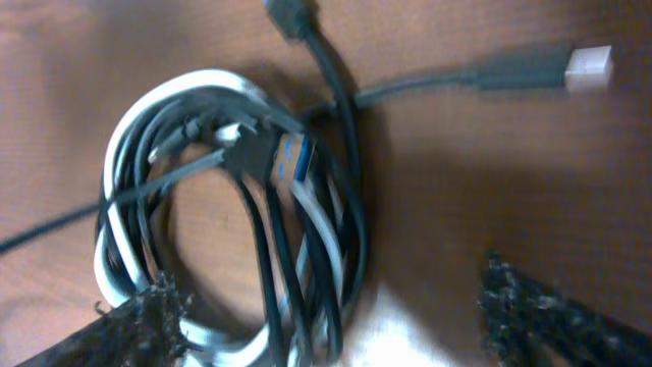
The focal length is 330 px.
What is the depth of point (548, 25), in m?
0.095
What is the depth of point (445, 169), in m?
0.105
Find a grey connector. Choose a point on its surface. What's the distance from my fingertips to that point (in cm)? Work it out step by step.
Where the fingertips would meet: at (322, 303), depth ≈ 9.5 cm
Grey connector: at (589, 69), depth ≈ 9.0 cm
Ahead = object depth - fingertip depth = 9.0 - 9.5 = -0.5 cm
Right of the fingertips ≈ 7.3 cm
Down from the fingertips ≈ -6.6 cm
Total distance = √(ahead² + right² + down²) = √((-0.5)² + 7.3² + (-6.6)²) = 9.9 cm
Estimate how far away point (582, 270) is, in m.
0.088
